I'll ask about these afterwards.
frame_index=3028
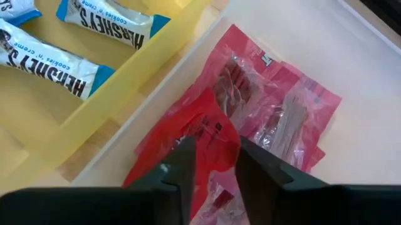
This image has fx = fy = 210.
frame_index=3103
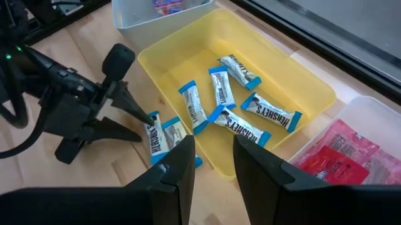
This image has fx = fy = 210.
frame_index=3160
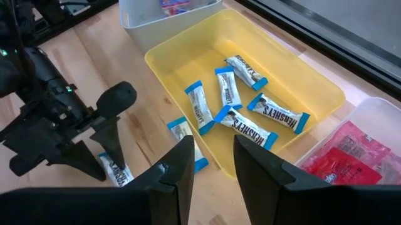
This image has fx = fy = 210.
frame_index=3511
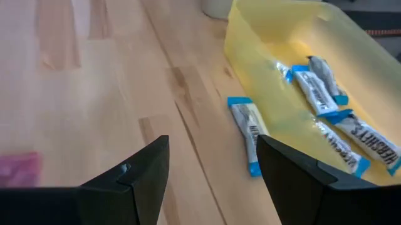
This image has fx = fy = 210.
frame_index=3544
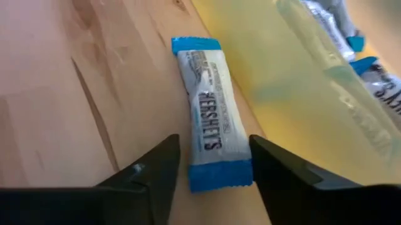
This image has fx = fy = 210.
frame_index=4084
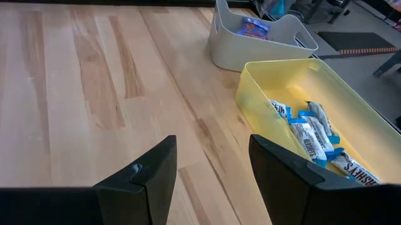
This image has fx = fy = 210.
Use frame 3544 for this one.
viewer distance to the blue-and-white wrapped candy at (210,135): 10 centimeters
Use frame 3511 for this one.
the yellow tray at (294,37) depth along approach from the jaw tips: 27 centimeters
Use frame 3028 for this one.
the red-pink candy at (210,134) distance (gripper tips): 1 centimeter
